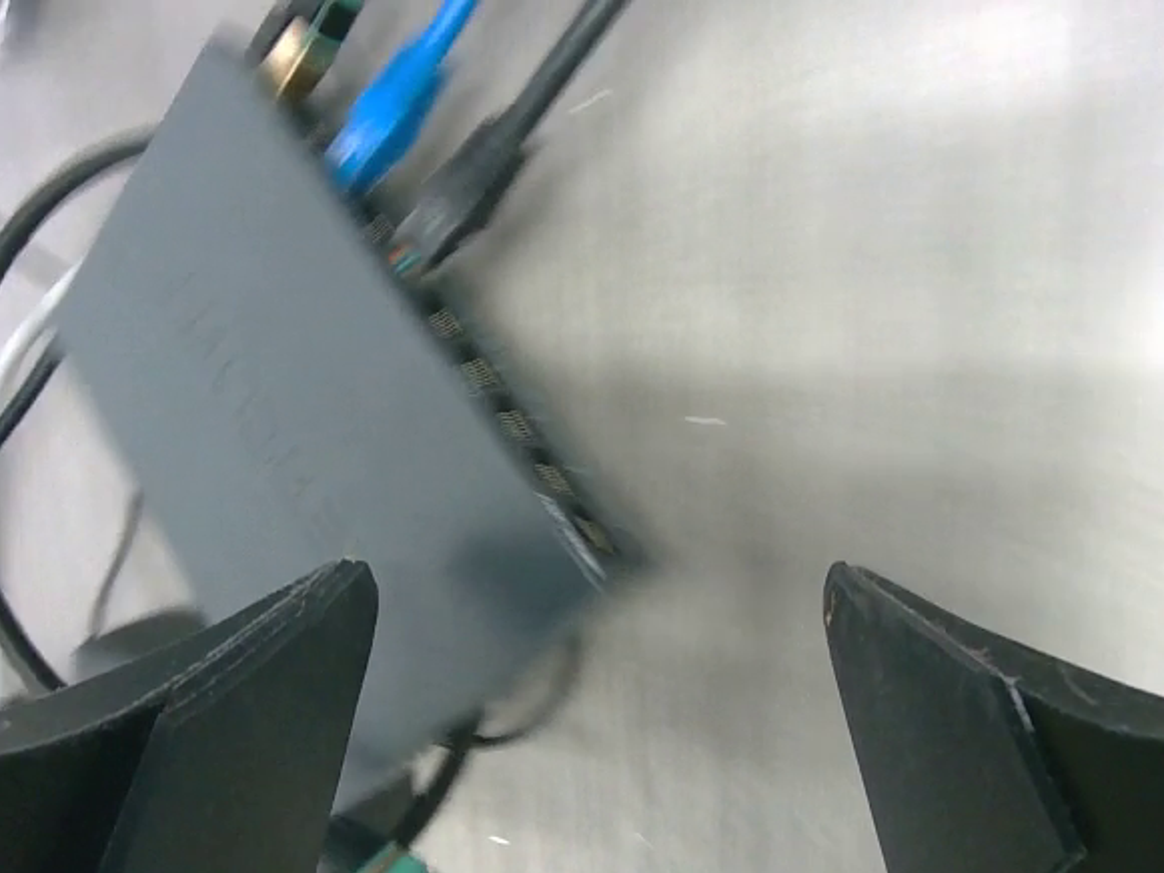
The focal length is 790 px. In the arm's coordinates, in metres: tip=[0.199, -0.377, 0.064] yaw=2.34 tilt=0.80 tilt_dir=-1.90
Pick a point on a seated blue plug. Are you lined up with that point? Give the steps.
Seated blue plug: pixel (403, 91)
Spot straight below the gripper: (682, 527)
Gap right in the image ≈ -0.060 m
Gap up in the image ≈ 0.100 m
Image right, in the arm's axes = (cos(yaw), sin(yaw)) = (cos(2.34), sin(2.34)) = (-0.696, 0.718)
Image up, in the arm's axes = (-sin(yaw), cos(yaw)) = (-0.718, -0.696)
Move = gap right × image right + gap up × image up = -0.060 × (-0.696, 0.718) + 0.100 × (-0.718, -0.696) = (-0.030, -0.113) m
Target = tip + move = (0.199, -0.377) + (-0.030, -0.113) = (0.169, -0.490) m
Distance to move = √((-0.030)² + (-0.113)²) = 0.117 m
Lined up (within 0.02 m)? 0.117 ≥ 0.02, so no
